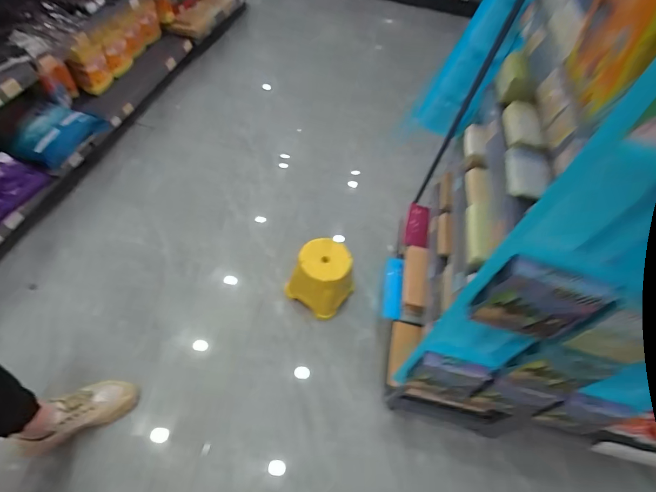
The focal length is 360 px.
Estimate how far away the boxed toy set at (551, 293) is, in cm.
42.1
